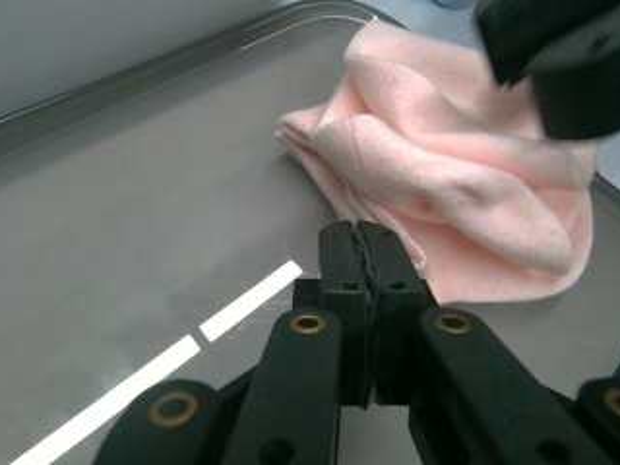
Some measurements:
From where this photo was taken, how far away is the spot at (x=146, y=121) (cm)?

14.4 centimetres

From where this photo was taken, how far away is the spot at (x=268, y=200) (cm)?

13.6 centimetres

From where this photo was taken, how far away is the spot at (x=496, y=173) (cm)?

10.4 centimetres

